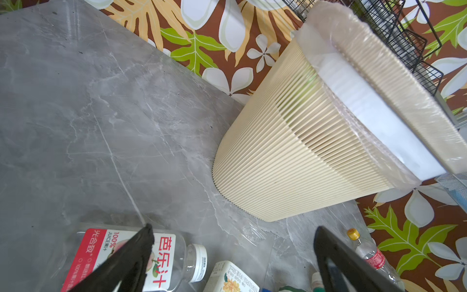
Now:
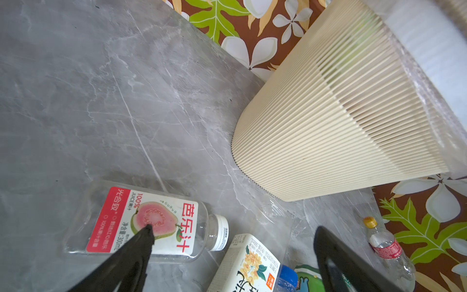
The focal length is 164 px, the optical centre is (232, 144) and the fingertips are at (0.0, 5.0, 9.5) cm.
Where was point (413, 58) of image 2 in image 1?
[342, 102]
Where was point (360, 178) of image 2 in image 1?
[328, 196]
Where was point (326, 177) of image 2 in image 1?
[298, 198]
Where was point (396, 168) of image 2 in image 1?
[354, 186]
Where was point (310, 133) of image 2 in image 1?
[276, 160]
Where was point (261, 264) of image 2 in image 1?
[240, 290]
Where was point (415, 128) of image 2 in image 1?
[358, 154]
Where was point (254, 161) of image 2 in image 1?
[233, 186]
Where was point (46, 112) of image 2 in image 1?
[25, 158]
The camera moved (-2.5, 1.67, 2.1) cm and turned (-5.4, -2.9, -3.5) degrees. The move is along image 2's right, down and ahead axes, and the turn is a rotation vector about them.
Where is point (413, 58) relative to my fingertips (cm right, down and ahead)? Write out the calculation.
Same point in image 1: (342, 102)
Lens distortion: small
Corrected for the turn = (342, 102) rotated by (5.4, 2.9, 3.5) degrees = (361, 91)
Parallax in x = 361 − 413 = -52 px
Pixels from centre = 361 − 232 = 129 px
Depth = (focal length × move right − pixels from centre × move ahead) / parallax = (164 × (-2.5) − 129 × 2.1) / (-52) = (-410 − 270.9) / (-52) = -680.9 / (-52) = 13.1 cm
Right of the camera ≈ 14.6 cm
Down from the camera ≈ -6.4 cm
From the fingertips = (right, down, depth) − fingertips = (14.6, -6.4, 13.1) − (0.0, 5.0, 9.5) = (14.6, -11.4, 3.6) cm
Between the fingers? no
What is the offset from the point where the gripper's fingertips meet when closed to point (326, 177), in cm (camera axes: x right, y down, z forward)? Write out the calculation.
Same point in image 1: (298, 198)
Lens distortion: small
Corrected for the turn = (298, 198) rotated by (5.4, 2.9, 3.5) degrees = (303, 186)
Parallax in x = 303 − 326 = -23 px
Pixels from centre = 303 − 232 = 71 px
Depth = (focal length × move right − pixels from centre × move ahead) / parallax = (164 × (-2.5) − 71 × 2.1) / (-23) = (-410 − 149.1) / (-23) = -559.1 / (-23) = 24.3 cm
Right of the camera ≈ 13.9 cm
Down from the camera ≈ 4.7 cm
From the fingertips = (right, down, depth) − fingertips = (13.9, 4.7, 24.3) − (0.0, 5.0, 9.5) = (13.9, -0.3, 14.8) cm
Between the fingers? no
